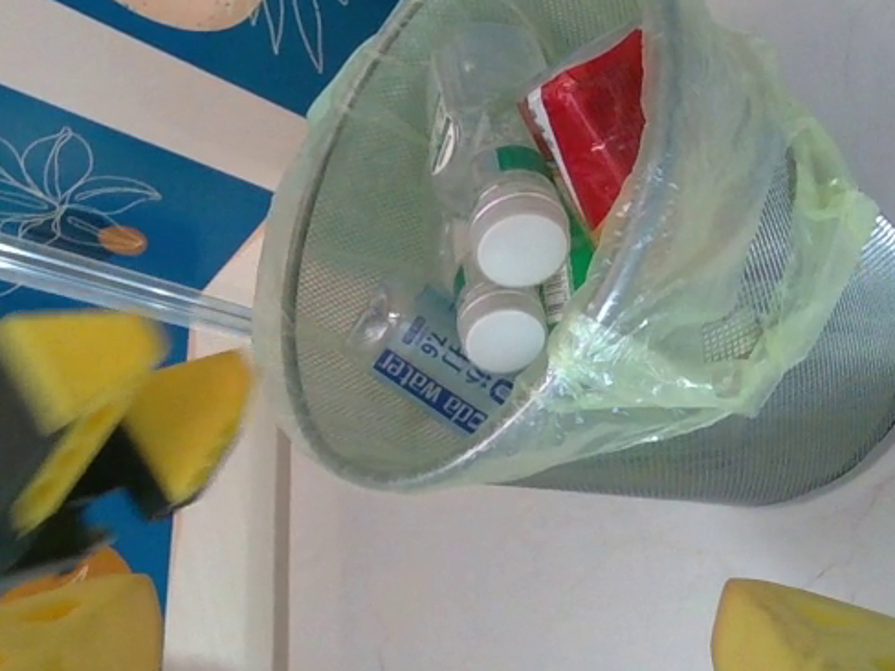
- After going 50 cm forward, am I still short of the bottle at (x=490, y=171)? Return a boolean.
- False
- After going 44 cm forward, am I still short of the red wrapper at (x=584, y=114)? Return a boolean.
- False
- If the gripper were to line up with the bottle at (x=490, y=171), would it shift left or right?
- right
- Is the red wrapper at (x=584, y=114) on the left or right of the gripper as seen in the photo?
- Right, as far as I can tell.
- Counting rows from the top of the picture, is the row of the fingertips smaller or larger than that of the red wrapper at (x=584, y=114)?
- The row number is larger for the fingertips.
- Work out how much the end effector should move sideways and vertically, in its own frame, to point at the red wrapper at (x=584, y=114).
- It's 5.1 cm right and 3.4 cm up in the gripper's frame.
